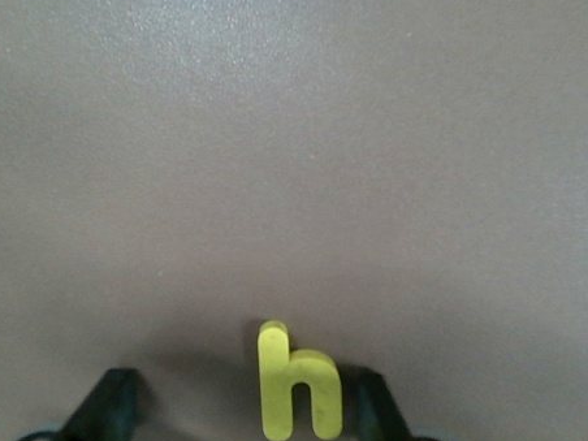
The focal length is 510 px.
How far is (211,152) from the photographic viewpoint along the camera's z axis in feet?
0.48

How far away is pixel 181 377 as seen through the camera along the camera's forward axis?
15.2 centimetres

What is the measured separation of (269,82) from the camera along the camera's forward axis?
14.6 cm

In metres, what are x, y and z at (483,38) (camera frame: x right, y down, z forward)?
(0.054, -0.053, 0.145)

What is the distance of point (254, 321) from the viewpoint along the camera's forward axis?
151 mm

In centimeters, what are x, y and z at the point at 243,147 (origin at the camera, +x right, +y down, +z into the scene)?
(-1.5, -2.1, 14.7)

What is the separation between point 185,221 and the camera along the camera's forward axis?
14.9cm

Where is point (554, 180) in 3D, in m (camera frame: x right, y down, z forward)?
(0.076, -0.012, 0.148)

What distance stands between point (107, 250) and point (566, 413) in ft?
0.48

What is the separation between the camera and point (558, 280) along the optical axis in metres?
0.15

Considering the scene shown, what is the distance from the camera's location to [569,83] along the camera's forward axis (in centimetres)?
14.6

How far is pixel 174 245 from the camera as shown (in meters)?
0.15

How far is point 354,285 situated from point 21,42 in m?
0.12

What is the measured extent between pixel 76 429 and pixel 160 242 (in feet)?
0.18

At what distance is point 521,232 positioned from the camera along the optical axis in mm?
149

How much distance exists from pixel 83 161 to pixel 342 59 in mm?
82

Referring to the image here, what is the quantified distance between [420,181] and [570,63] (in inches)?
2.15
